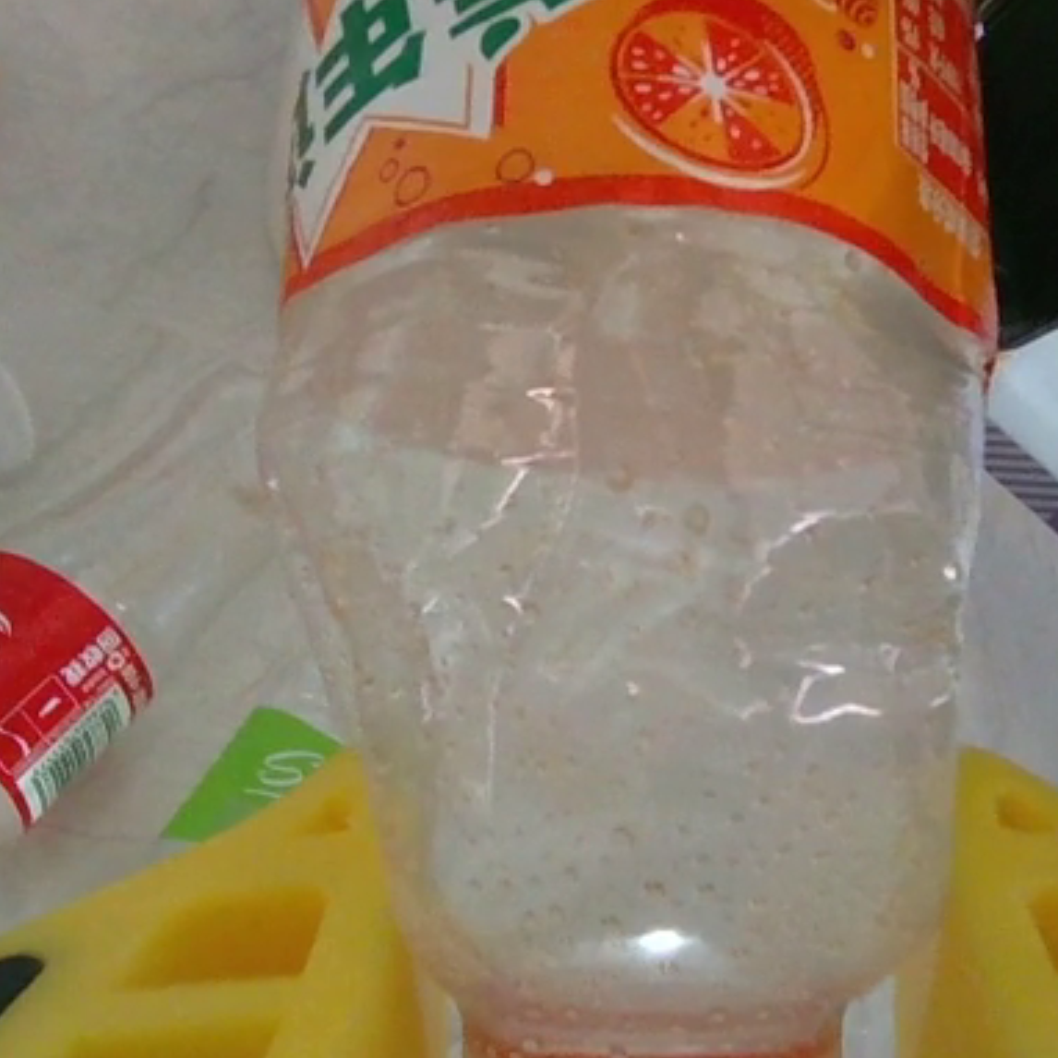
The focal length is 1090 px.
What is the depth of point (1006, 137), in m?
0.149
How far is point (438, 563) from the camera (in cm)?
6.3
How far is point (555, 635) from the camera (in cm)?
6.1
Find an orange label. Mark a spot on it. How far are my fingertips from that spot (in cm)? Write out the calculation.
Where the fingertips would meet: pixel (672, 836), depth ~ 9.3 cm
Orange label: pixel (563, 18), depth ~ 6.8 cm
Forward = object depth - fingertip depth = 6.8 - 9.3 = -2.5 cm
Right of the fingertips ~ -0.7 cm
Down from the fingertips ~ -6.1 cm
Total distance = sqrt(forward**2 + right**2 + down**2) = sqrt((-2.5)**2 + (-0.7)**2 + (-6.1)**2) = 6.6 cm
